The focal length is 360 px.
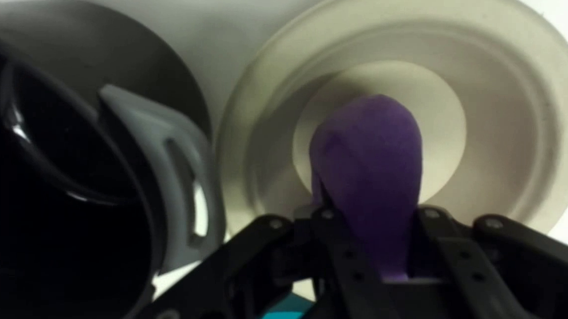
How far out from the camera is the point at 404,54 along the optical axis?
161 mm

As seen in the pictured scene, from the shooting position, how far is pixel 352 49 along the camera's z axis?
15.5cm

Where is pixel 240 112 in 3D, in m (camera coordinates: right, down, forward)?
(-0.019, -0.020, 0.157)

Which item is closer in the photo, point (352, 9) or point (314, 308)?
point (314, 308)

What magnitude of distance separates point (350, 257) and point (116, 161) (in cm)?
13.9

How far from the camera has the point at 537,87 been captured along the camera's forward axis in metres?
0.150

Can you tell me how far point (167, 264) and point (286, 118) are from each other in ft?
0.283

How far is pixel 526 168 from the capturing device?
16.6cm

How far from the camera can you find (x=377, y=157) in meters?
0.131

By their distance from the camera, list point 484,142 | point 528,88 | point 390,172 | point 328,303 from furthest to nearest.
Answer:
point 484,142, point 528,88, point 390,172, point 328,303

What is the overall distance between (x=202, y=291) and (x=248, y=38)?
0.114 m

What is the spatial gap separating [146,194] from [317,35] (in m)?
0.090

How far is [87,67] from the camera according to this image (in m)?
0.101

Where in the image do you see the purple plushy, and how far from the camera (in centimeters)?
(368, 149), 13.2 centimeters

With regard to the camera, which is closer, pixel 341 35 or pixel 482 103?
pixel 341 35

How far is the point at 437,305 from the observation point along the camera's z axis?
3.46 inches

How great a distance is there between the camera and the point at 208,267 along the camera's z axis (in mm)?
101

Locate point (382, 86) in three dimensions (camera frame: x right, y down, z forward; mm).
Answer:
(47, -35, 171)

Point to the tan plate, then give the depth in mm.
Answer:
(405, 2), 138 mm
